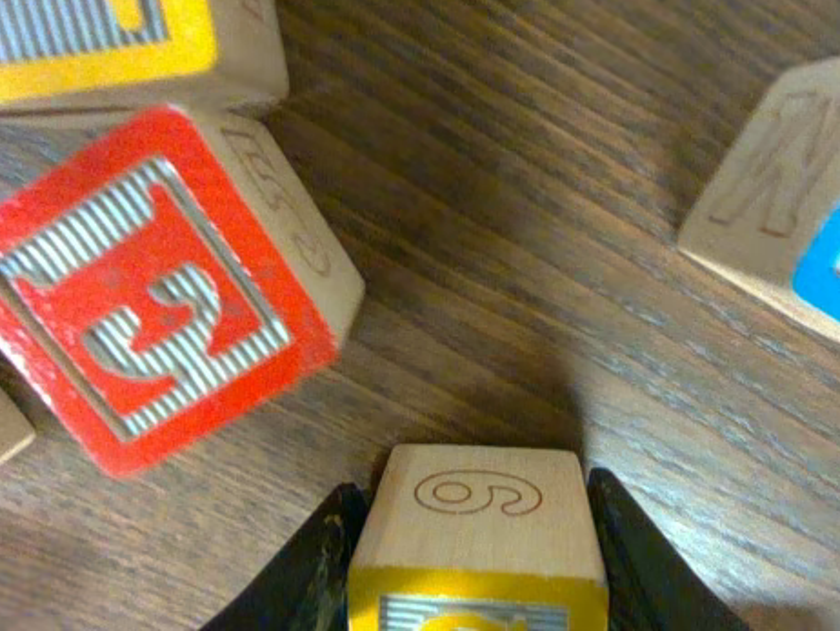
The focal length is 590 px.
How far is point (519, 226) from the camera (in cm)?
9.2
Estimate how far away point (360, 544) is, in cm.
7.6
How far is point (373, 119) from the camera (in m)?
0.09
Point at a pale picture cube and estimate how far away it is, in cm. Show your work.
Position in the image: (477, 559)
Endpoints: (362, 538), (595, 538)
Apparent size = 595 - 362 = 233 px
True size ≈ 3.0 cm
Depth = focal length × true size / apparent size = 590 × 3.0 / 233 = 7.6 cm
